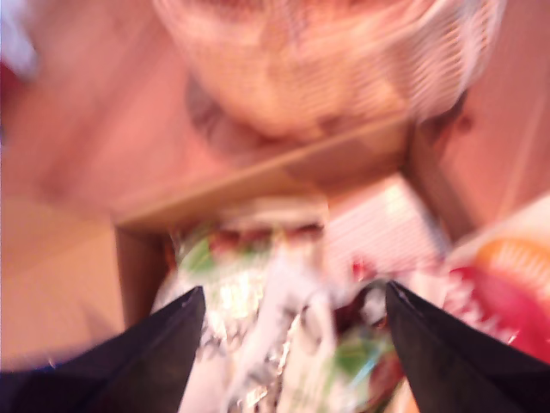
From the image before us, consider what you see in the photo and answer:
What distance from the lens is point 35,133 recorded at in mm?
355

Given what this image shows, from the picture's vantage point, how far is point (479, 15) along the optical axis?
0.644 feet

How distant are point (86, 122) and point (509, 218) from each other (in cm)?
34.4

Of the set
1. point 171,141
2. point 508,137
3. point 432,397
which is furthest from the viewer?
point 171,141

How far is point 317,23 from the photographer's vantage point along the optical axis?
0.19 m

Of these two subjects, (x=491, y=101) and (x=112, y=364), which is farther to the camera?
(x=491, y=101)

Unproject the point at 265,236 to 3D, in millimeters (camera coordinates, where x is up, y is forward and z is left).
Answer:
(-15, 237, 10)

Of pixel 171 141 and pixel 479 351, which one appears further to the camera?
pixel 171 141

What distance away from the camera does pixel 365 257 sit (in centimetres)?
25.7

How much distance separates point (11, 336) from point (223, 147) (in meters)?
0.19

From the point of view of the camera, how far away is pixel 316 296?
0.21 meters

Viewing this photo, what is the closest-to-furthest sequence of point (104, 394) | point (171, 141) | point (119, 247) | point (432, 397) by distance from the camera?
point (104, 394), point (432, 397), point (119, 247), point (171, 141)

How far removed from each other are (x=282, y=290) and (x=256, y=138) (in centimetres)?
14.2

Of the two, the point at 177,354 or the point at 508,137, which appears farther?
the point at 508,137

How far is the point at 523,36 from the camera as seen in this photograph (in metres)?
0.30

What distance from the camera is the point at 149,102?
342 mm

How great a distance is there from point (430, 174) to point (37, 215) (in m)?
0.25

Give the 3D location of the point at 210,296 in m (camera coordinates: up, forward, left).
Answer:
(-0.046, 0.209, 0.038)

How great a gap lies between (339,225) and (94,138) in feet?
0.74

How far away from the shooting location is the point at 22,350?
22.1cm

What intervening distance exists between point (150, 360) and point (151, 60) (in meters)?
0.33

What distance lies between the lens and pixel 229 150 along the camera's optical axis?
1.014 feet

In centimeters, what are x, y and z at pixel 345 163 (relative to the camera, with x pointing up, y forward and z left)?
(3.4, 27.6, -4.6)
